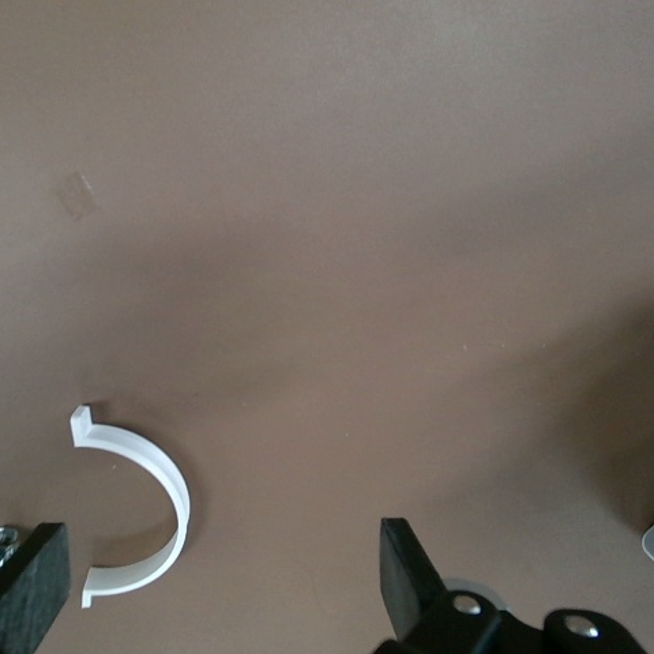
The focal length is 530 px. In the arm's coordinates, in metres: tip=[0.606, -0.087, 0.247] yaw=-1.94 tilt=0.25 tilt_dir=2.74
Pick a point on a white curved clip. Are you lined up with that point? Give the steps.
White curved clip: at (180, 504)
Spot straight below the gripper: (248, 305)
Offset right in the picture ≈ -0.060 m
Offset up in the picture ≈ -0.166 m
Picture right, in the arm's axes = (cos(yaw), sin(yaw)) = (cos(-1.94), sin(-1.94)) = (-0.361, -0.933)
Picture up, in the arm's axes = (-sin(yaw), cos(yaw)) = (0.933, -0.361)
Move = offset right × picture right + offset up × picture up = -0.060 × (-0.361, -0.933) + (-0.166) × (0.933, -0.361) = (-0.133, 0.116) m
Goal = tip + move = (0.606, -0.087) + (-0.133, 0.116) = (0.473, 0.029) m
Length of the move = √((-0.133)² + 0.116²) = 0.176 m
Lined up (within 0.02 m)? 0.176 ≥ 0.02, so no
